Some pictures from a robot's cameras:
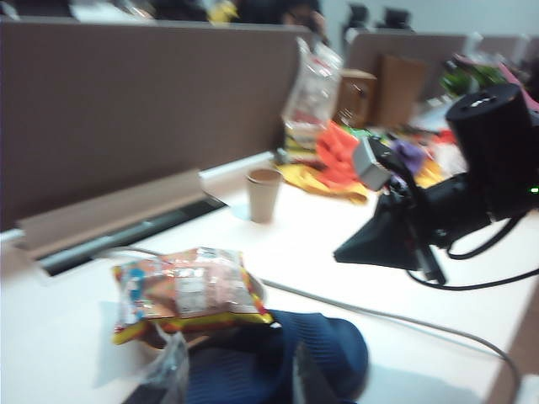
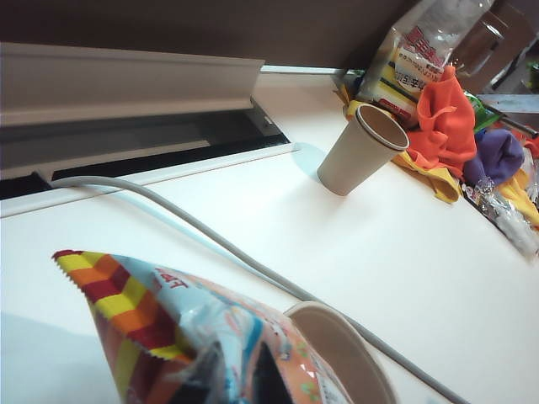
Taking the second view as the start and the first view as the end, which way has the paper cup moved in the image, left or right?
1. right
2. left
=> 2. left
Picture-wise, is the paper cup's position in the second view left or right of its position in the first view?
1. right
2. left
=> 1. right
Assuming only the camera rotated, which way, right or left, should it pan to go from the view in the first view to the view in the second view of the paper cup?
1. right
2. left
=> 2. left
